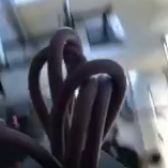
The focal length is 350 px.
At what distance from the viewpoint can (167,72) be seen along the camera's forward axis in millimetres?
4840

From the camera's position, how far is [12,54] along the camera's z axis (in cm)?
375.1

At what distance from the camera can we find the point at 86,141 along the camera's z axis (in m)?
0.085

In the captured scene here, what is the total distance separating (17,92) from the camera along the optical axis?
3.543 metres

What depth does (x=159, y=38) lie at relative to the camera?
550.6 cm

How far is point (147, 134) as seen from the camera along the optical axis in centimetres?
434.3

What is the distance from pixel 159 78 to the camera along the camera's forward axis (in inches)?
187.71

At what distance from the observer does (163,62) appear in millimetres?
5272

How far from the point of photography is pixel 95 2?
5.138 metres
